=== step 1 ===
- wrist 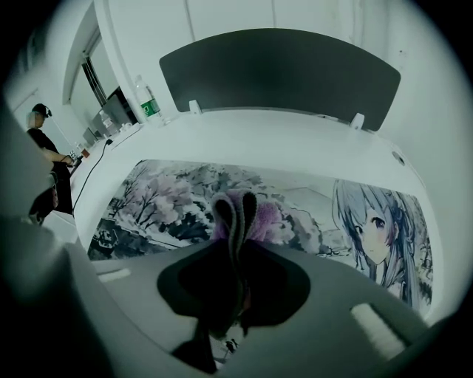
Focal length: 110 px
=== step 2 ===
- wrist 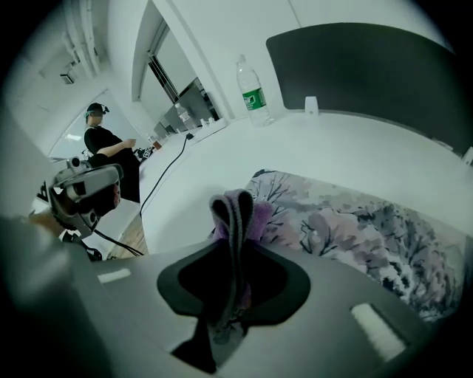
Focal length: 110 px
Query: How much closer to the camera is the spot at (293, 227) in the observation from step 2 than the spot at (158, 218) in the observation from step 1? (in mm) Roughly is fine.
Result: 22
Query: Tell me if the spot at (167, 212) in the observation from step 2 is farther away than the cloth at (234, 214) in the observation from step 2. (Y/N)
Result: Y
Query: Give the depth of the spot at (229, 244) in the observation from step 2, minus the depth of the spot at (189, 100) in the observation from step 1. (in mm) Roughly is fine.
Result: -256
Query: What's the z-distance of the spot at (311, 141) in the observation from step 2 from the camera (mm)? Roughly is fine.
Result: 211
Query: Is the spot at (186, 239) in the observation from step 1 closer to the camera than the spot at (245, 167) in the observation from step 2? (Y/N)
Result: Y
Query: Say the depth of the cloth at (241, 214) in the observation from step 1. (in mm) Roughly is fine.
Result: 93
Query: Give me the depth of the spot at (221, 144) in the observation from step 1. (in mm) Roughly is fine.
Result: 241
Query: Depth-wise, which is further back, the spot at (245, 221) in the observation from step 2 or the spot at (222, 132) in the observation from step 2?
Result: spot at (222, 132) in the observation from step 2
